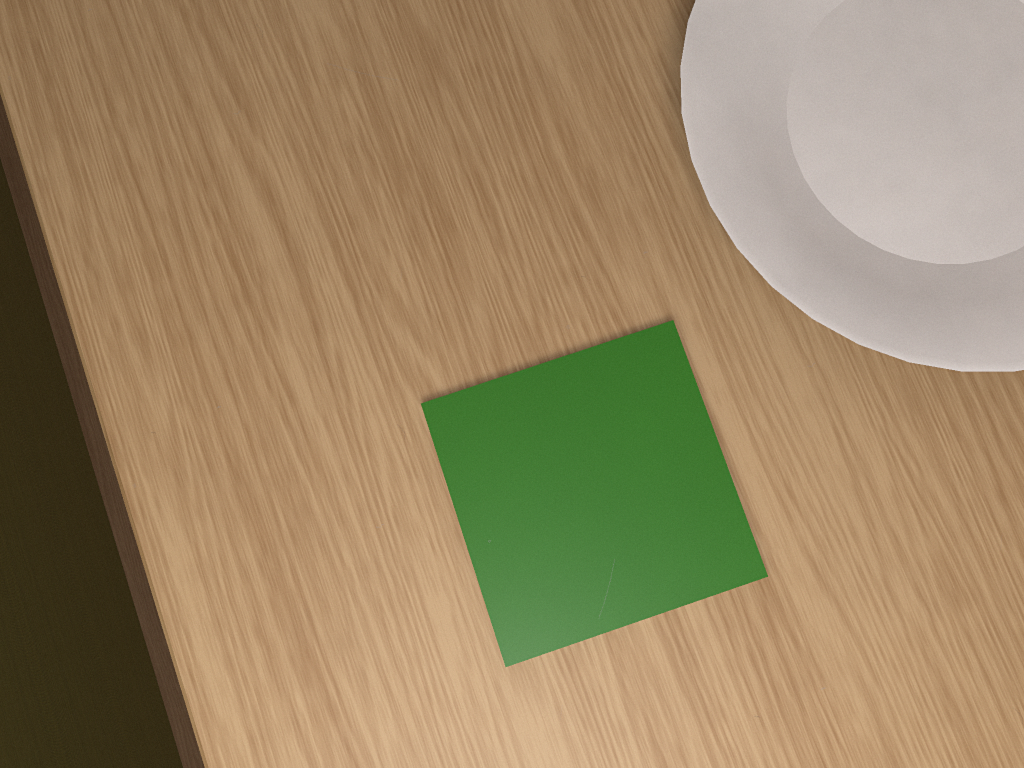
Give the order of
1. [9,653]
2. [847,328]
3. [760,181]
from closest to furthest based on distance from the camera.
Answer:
[847,328] < [760,181] < [9,653]

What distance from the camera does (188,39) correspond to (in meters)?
0.349

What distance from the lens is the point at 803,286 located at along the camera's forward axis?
0.311 meters

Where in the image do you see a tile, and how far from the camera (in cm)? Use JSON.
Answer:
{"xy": [592, 492], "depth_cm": 31.9}

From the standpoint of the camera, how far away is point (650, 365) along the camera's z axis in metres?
0.326

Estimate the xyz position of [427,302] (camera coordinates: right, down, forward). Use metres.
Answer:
(-0.030, -0.029, 0.332)

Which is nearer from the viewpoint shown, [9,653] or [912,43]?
[912,43]

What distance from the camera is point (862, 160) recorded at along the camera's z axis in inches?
13.21

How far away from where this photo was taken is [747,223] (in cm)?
31.5

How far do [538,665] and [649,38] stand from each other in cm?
23.2

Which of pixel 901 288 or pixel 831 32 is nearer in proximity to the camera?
pixel 901 288

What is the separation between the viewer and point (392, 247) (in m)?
0.336

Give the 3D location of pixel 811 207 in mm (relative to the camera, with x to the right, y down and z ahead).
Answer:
(107, -63, 331)

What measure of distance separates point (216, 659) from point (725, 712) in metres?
0.173

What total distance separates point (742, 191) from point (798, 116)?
1.73 inches

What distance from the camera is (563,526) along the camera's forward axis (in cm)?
31.7

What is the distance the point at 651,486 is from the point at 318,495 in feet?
0.380

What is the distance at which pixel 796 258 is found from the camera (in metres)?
0.317
